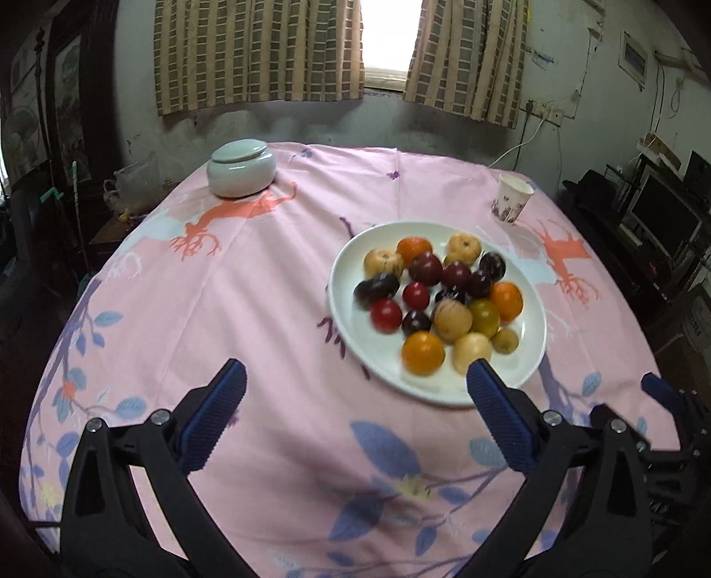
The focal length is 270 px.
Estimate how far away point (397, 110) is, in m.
0.940
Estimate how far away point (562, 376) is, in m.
0.239
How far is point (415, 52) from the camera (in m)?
0.688
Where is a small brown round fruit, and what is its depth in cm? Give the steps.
Position in the image: (378, 262)
Endpoints: (363, 263), (404, 265)
Size in pixels = √((404 - 363)² + (265 - 263)²) = 41 px
Physical size ≈ 4.5 cm
Depth = focal length × physical size / size in pixels = 270 × 4.5 / 41 = 29.6 cm
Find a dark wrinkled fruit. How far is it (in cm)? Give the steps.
Position in the image: (383, 286)
Endpoints: (356, 300), (397, 278)
Size in pixels = √((397 - 356)² + (300 - 278)²) = 47 px
Physical size ≈ 4.7 cm
Depth = focal length × physical size / size in pixels = 270 × 4.7 / 47 = 27.0 cm
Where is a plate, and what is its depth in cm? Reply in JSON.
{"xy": [378, 352], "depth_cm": 25.3}
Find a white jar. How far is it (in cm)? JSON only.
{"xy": [243, 167], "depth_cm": 41.9}
